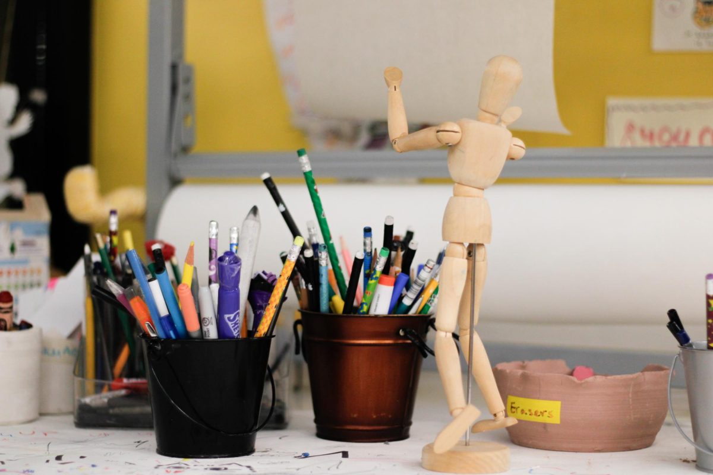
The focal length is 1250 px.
In camera coordinates, the metal support rod has a depth of 0.937 m.
Of the green pencil at (321, 221) and the spot at (427, 50), the one with the larger depth is the spot at (427, 50).
From the lens, the spot at (166, 331) is about 0.942 m away.
Of the yellow pencil at (279, 287) and the spot at (194, 228), the camera is closer to the yellow pencil at (279, 287).
The camera sees the pen at (169, 293) at a depth of 0.939 m.
Along the camera's viewing axis, the copper metal bucket is 0.996 m out.
